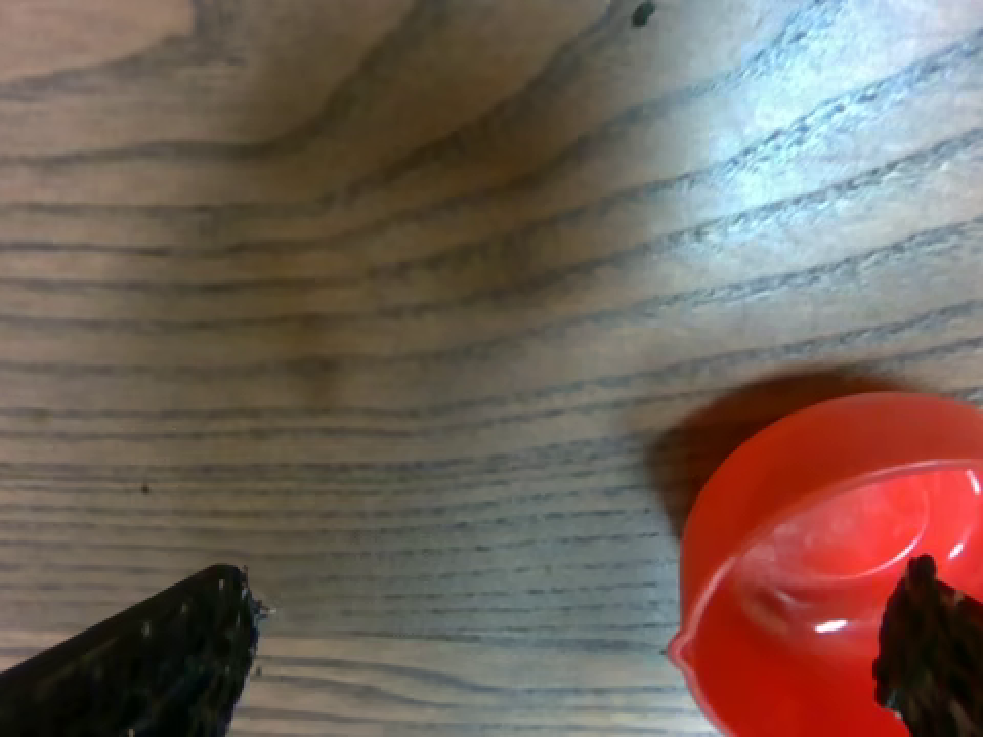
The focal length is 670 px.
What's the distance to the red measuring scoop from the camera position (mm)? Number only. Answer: 88
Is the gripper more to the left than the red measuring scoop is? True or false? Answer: True
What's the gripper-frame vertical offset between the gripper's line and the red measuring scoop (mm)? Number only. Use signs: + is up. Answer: 21
